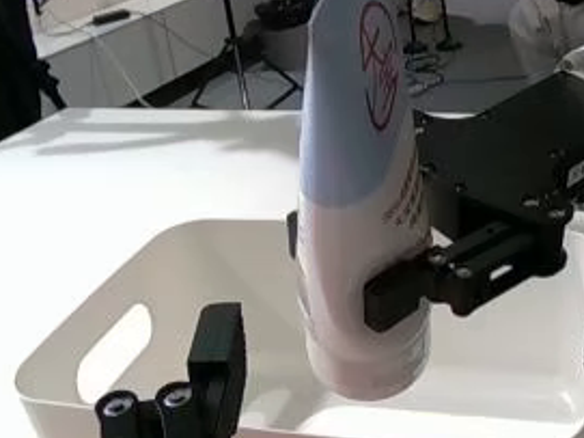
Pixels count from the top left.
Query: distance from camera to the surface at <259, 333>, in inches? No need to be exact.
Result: Approx. 24 in.
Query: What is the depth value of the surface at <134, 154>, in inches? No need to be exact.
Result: Approx. 44 in.
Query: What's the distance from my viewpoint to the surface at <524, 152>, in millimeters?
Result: Approx. 335 mm.
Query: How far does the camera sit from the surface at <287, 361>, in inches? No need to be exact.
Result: Approx. 24 in.
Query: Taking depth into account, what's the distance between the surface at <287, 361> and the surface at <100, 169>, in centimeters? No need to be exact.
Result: Approx. 56 cm.
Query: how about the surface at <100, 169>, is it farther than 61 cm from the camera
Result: Yep.
